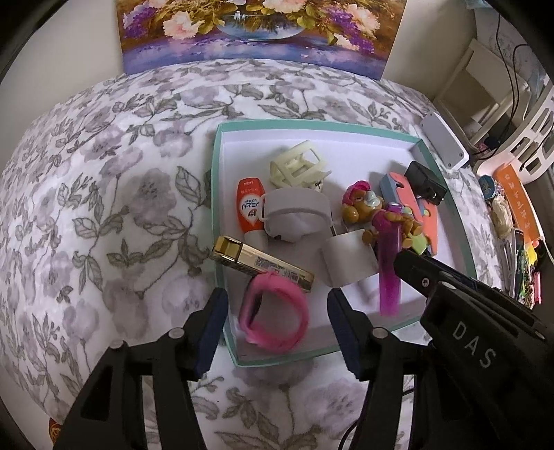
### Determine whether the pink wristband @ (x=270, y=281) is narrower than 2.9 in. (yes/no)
yes

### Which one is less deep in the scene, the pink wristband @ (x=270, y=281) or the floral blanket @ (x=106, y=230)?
the pink wristband

